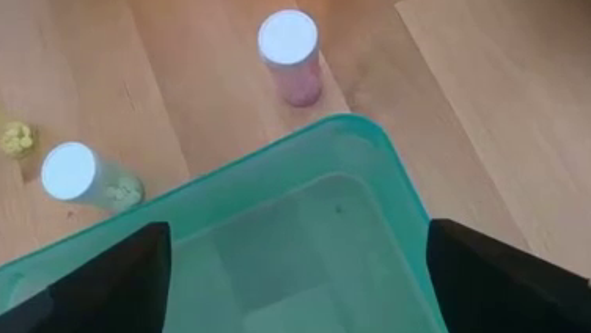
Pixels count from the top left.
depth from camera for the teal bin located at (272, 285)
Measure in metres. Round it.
0.26 metres
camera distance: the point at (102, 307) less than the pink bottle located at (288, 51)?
Yes
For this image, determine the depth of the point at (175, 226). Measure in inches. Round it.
11 inches
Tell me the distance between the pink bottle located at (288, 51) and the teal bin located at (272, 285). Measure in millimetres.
117 millimetres
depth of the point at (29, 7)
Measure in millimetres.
315 millimetres
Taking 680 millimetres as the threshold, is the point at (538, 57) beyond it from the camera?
No
